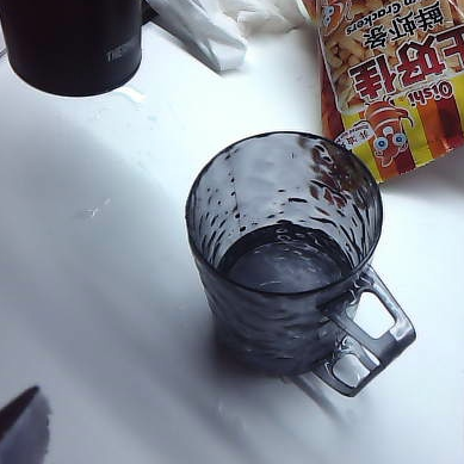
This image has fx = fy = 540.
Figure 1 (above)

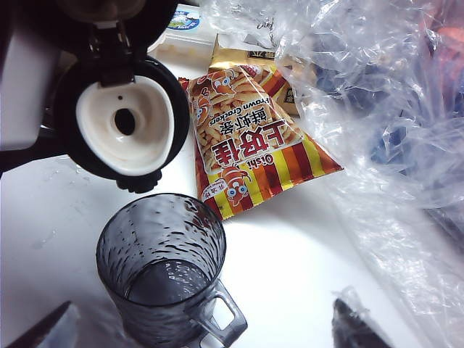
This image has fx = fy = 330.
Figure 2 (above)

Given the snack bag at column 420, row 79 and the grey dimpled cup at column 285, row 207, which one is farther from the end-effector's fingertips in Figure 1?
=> The snack bag
